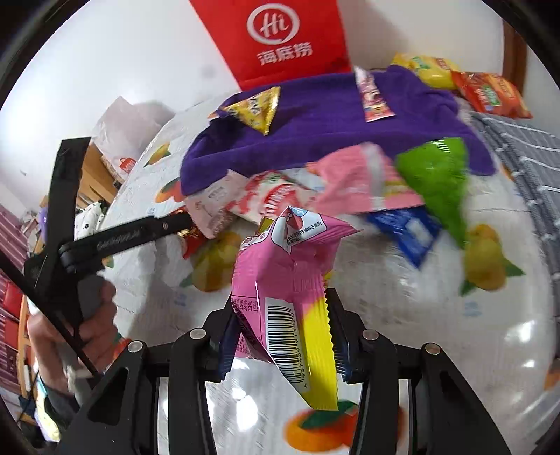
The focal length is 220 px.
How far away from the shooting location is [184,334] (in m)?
0.073

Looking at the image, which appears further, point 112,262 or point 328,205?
point 112,262

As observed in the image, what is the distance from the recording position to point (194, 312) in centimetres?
17.4

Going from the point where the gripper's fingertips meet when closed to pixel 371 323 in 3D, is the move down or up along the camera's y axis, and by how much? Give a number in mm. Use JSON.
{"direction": "down", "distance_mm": 22}

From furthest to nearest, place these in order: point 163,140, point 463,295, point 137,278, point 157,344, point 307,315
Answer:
1. point 163,140
2. point 137,278
3. point 157,344
4. point 463,295
5. point 307,315

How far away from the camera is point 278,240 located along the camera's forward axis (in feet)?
0.318

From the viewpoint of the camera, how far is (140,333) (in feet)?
0.583

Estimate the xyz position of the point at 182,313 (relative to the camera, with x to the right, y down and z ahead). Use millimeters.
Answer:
(-95, 69, 177)

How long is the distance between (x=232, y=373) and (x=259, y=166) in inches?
8.00

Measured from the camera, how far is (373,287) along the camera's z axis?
0.145 metres

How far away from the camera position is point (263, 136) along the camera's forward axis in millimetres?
278

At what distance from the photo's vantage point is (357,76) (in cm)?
25.2

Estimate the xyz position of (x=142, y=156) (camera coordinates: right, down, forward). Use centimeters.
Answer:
(-35.1, -20.3, 41.9)

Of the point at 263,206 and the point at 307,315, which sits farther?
the point at 263,206

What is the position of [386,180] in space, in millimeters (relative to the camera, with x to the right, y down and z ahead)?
(69, -39, 131)

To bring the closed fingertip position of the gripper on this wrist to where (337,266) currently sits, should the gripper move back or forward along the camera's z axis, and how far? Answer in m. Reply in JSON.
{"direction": "forward", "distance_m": 0.033}

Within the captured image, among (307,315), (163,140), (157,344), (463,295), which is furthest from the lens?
(163,140)

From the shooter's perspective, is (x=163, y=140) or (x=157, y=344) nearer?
(x=157, y=344)

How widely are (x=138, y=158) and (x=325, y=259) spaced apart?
0.635 meters

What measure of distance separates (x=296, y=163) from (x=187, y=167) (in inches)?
5.47

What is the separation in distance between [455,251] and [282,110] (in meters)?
0.312

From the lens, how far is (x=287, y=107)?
0.308 meters

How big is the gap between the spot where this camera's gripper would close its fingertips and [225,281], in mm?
75

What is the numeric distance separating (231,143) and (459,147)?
0.284m

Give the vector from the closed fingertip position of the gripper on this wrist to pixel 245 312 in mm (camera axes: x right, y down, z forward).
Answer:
(-19, -4, -37)

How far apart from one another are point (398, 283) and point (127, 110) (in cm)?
70.4

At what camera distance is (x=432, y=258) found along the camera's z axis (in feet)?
0.462
